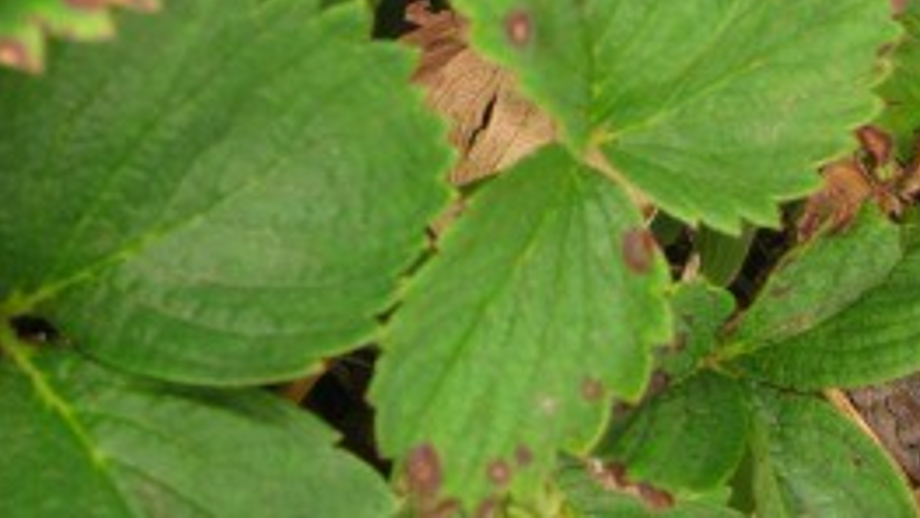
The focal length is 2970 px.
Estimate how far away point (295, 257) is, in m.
0.332
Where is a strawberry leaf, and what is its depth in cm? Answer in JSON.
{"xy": [197, 187], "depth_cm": 33.2}
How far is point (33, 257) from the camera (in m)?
0.334
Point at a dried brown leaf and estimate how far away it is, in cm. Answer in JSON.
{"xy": [473, 99], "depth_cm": 38.6}
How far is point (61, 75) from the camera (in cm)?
33.0
